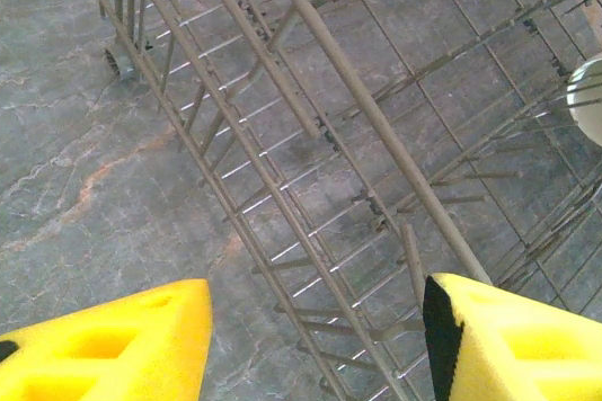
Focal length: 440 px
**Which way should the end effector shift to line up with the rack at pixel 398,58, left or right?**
That's right.

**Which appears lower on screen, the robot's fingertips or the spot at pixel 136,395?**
The spot at pixel 136,395 is lower in the shot.

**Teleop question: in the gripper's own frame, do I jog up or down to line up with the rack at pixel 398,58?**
Move the gripper down.

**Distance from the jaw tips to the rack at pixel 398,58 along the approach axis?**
It's 38.7cm.

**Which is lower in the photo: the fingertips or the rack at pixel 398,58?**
The fingertips are lower in the photo.

